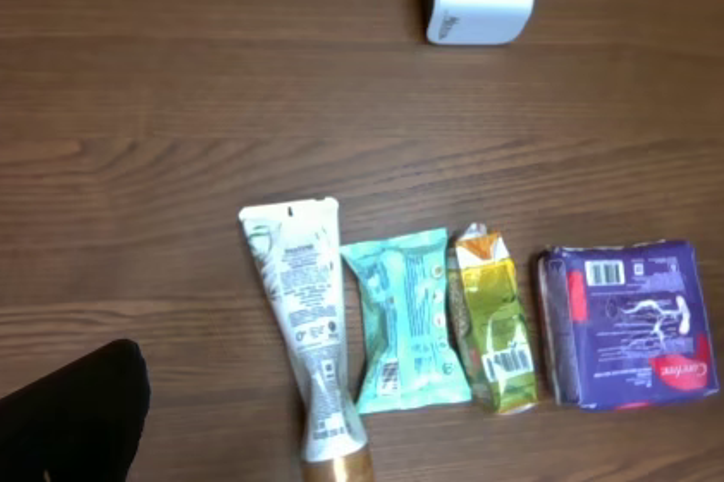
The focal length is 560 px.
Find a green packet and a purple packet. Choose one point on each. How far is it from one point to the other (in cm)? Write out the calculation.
Green packet: at (415, 377), depth ≈ 42.0 cm
Purple packet: at (625, 315), depth ≈ 43.0 cm
Offset across the image ≈ 16.7 cm
Depth offset = 43.0 − 42.0 = 1.0 cm
Straight-line distance = √(offset across the image² + depth offset²) = √(16.7² + 1.0²) = 16.7 cm
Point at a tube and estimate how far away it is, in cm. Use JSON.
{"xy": [293, 229], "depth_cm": 42.6}
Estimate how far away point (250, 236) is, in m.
0.416
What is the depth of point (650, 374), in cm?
42.7
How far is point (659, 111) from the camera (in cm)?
55.7
